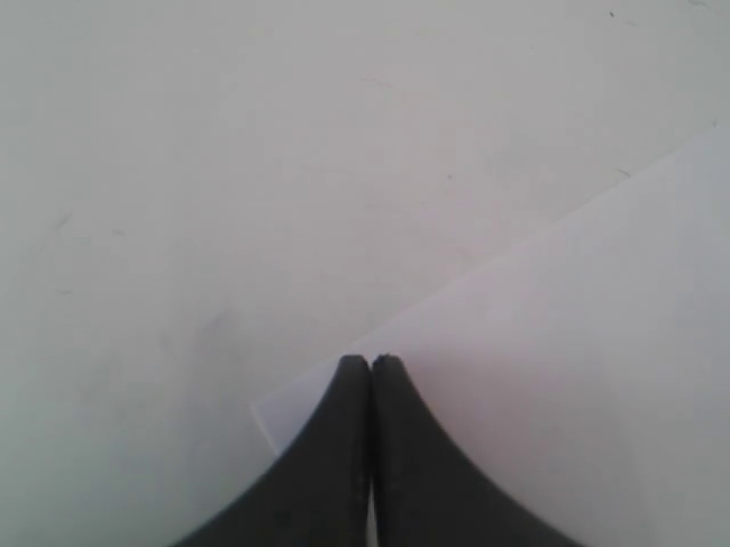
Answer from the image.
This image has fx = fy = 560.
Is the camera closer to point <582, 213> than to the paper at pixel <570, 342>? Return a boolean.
False
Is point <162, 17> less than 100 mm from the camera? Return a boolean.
False
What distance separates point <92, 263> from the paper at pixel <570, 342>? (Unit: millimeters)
~132 mm
